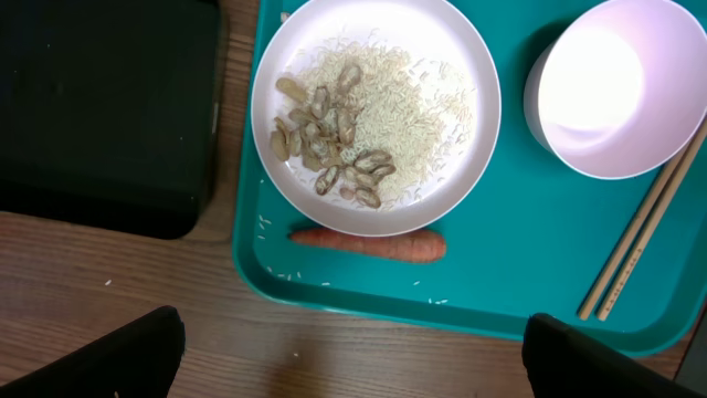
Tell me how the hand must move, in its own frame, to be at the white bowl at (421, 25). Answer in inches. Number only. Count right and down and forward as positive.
2.0, -2.8, 8.9
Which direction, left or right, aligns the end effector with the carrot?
right
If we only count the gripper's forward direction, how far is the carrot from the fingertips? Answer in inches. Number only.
6.7
